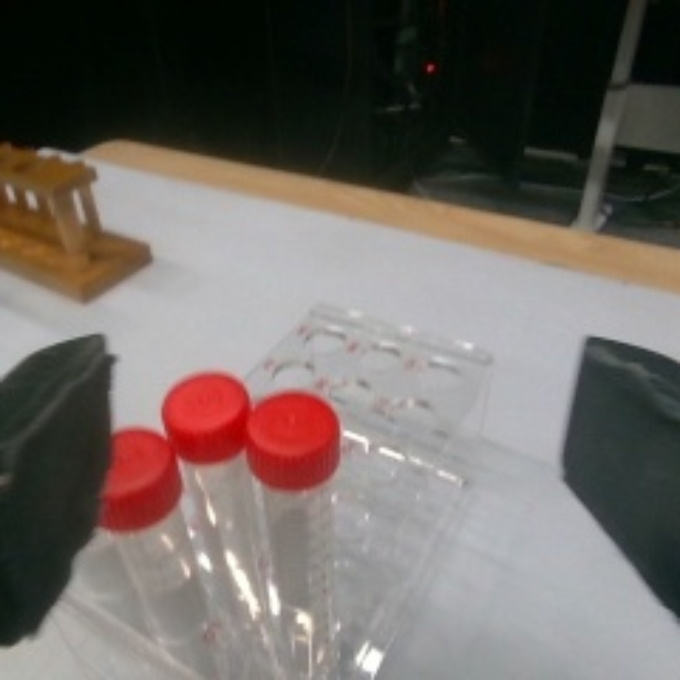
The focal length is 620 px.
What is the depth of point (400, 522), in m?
0.18
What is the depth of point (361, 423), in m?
0.21
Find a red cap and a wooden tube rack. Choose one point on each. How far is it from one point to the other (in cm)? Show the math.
Red cap: pixel (293, 423), depth ≈ 13.3 cm
Wooden tube rack: pixel (24, 222), depth ≈ 50.2 cm
Difference across the image ≈ 23.9 cm
Depth difference = 50.2 − 13.3 = 36.9 cm
Straight-line distance = √(difference across the image² + depth difference²) = √(23.9² + 36.9²) = 44.0 cm
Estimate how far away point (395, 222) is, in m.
0.52
